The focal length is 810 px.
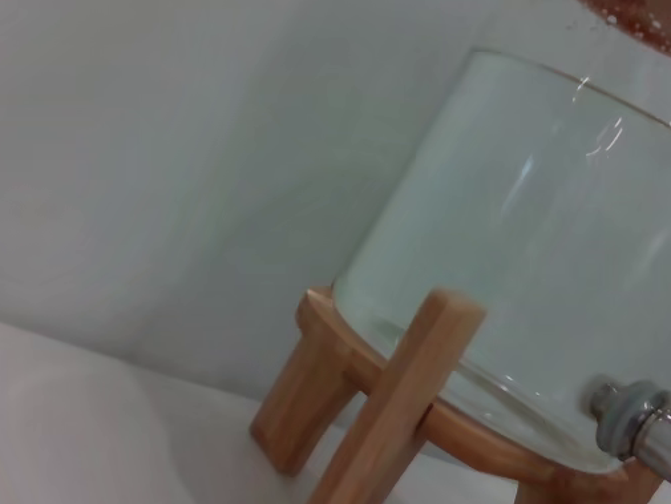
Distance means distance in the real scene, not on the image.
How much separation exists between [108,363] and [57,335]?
0.03 metres

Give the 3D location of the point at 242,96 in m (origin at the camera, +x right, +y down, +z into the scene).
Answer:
(-0.050, -0.083, 0.432)

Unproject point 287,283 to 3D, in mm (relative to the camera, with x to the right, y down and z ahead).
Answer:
(-29, 19, 481)

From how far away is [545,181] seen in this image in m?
0.30

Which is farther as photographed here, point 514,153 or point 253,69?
point 253,69

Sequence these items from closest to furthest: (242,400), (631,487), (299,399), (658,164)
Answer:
1. (658,164)
2. (631,487)
3. (299,399)
4. (242,400)

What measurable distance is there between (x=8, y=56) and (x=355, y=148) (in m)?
0.19

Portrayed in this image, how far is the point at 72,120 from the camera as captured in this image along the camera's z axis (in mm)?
403

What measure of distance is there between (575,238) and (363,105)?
0.19 metres

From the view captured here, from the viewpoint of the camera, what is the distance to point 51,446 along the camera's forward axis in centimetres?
32.9

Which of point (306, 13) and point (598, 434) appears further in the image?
point (306, 13)

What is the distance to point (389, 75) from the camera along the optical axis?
1.499ft

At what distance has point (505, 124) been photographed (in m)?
0.31

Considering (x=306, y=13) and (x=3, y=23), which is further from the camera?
(x=306, y=13)

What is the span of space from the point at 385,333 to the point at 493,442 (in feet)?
0.20

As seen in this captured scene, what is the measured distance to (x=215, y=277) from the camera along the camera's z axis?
18.19 inches

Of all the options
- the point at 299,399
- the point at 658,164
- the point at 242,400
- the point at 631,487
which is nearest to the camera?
the point at 658,164

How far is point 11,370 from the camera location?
0.37 meters

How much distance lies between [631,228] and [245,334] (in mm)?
252

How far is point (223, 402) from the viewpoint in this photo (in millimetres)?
464

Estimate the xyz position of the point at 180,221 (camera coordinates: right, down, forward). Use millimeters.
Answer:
(-85, -17, 442)

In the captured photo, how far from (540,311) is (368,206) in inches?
7.53

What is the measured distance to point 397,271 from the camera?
0.33 meters
